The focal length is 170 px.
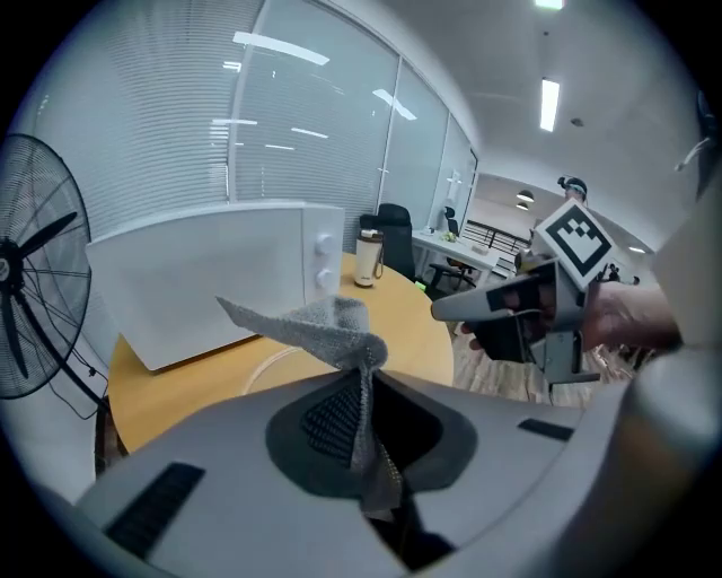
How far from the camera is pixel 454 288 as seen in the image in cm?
254.9

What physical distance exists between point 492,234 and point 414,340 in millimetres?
4697

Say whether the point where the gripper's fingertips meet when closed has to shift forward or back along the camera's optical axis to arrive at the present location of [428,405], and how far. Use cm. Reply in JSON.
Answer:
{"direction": "back", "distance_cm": 4.9}

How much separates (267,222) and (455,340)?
1820 millimetres

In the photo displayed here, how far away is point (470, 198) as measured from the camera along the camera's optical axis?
3.23m

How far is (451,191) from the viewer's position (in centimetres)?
240.0

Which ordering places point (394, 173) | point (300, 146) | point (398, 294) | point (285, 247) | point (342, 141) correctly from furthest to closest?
point (394, 173) > point (342, 141) > point (300, 146) > point (398, 294) > point (285, 247)

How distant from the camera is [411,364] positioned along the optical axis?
329 mm

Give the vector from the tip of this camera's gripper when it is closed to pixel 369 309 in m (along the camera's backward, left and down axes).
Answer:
(-0.371, -0.013, 0.011)

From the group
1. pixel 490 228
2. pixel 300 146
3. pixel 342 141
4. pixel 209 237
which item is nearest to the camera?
pixel 209 237

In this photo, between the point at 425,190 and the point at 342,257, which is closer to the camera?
the point at 342,257

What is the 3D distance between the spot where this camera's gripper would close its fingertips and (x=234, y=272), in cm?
26.5

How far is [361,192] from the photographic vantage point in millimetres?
1203

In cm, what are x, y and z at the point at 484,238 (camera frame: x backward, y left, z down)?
(-368.1, -310.3, -123.8)

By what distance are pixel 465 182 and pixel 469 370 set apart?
3.34 m

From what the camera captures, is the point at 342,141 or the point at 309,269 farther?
the point at 342,141

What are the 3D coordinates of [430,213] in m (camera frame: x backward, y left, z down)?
(-2.150, -0.943, -1.020)

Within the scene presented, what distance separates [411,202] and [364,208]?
2.392ft

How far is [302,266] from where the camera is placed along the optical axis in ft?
1.09

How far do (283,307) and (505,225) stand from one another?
16.706ft

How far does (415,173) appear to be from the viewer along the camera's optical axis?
1560 mm

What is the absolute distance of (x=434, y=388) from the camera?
0.08 metres

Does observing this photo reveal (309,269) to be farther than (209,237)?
Yes

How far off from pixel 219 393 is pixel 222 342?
0.10 meters

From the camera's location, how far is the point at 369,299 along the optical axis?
1.732 ft

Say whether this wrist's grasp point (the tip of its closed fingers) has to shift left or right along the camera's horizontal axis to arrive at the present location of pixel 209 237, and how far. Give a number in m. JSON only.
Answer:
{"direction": "left", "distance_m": 0.229}

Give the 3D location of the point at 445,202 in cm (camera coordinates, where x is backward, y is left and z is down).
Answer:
(-235.1, -130.0, -133.5)
